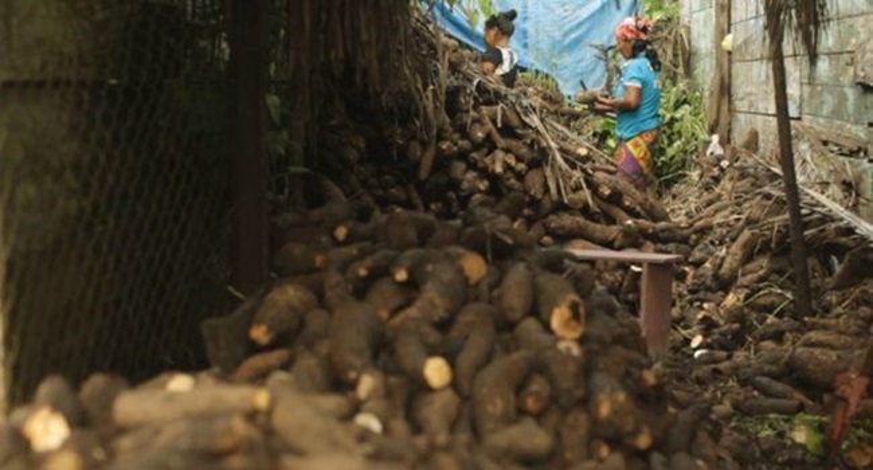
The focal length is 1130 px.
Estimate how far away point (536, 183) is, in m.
7.961
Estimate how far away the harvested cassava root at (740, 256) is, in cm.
813.3
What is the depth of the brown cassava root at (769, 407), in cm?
555.1
